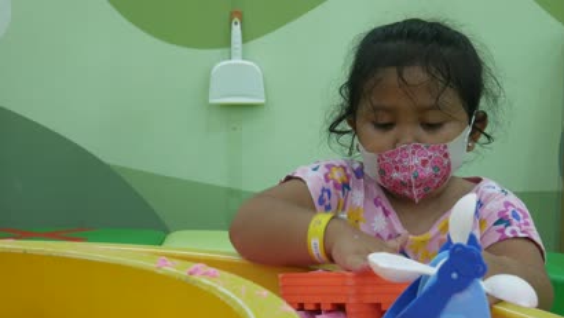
Q: Say how far the orange toy brick seen at (341, 295) is from the young girl seen at (395, 168). Roughly is fine.
A: Roughly 1 foot.
Q: Checking: how far is the pink face mask seen at (416, 167) from my camera right now? Roughly is fine.
A: Roughly 5 feet.
Q: Depth reading at the young girl seen at (395, 168)? Roughly is fine.
A: Roughly 5 feet.
Q: Less than 7 feet from the camera: is that where the orange toy brick seen at (341, 295) is? Reply YES or NO.
A: YES.
Q: From the camera, how far is the point at (300, 281)? Roughly is fine.
A: Roughly 4 feet.
Q: How far back from the lens is the yellow wristband seen at (318, 237)? Roughly is fine.
A: Roughly 4 feet.
Q: Report the point-to-point distance between the point at (398, 150) and the point at (300, 281). Roughly is fine.
A: Roughly 1 foot.
Q: Quick one: depth of the point at (398, 150)? Roughly is fine.
A: Roughly 5 feet.
